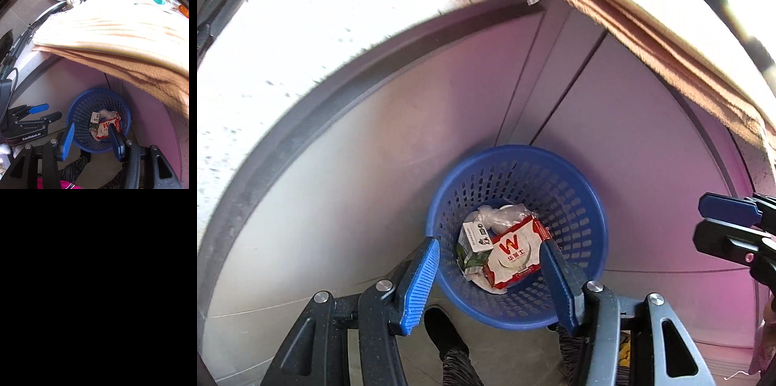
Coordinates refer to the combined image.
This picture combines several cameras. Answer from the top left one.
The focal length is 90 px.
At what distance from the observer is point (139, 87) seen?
79 mm

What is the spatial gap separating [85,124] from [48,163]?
387mm

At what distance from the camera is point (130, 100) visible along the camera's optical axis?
31.0cm

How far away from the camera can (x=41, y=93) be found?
10.86 inches

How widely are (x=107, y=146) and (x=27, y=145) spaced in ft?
0.921

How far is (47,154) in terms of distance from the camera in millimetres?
53

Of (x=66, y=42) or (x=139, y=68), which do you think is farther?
(x=66, y=42)

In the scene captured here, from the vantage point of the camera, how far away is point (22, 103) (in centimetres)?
26.8

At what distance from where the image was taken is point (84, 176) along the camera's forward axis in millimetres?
606

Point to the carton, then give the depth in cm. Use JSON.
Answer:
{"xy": [95, 118], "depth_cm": 43.4}

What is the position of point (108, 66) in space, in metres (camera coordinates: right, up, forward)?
(0.016, 0.033, 0.100)

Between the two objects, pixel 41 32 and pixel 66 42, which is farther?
pixel 41 32

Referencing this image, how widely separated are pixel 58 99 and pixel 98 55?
304mm

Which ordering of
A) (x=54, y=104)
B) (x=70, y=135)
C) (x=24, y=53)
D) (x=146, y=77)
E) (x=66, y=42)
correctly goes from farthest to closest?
(x=54, y=104) > (x=24, y=53) > (x=66, y=42) > (x=70, y=135) > (x=146, y=77)

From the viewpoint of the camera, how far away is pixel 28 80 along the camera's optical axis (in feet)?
0.680

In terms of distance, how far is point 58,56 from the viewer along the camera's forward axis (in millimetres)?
195

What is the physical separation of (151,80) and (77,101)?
0.319 meters

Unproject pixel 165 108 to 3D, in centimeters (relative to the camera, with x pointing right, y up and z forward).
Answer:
(10.5, -1.8, 10.0)
